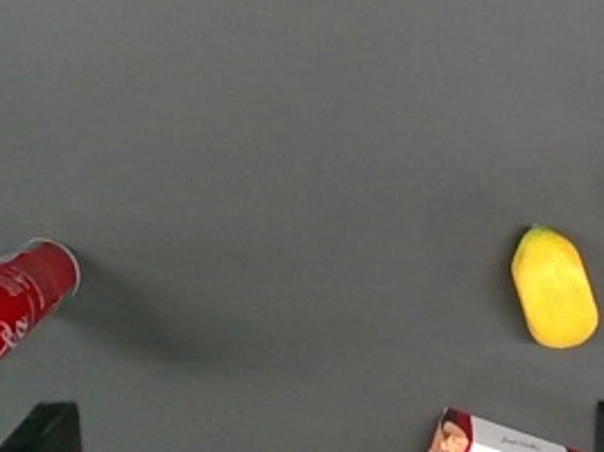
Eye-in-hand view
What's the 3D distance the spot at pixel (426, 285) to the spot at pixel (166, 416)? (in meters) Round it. 0.21
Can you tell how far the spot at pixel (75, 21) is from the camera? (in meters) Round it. 0.59
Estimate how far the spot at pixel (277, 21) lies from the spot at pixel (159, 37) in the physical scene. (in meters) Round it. 0.08
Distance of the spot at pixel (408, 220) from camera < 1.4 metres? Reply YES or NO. YES
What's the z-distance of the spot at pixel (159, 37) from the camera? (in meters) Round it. 0.59
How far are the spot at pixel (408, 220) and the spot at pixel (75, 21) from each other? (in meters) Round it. 0.26
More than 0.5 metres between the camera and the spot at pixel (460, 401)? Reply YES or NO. YES
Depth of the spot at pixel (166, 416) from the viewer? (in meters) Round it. 0.66
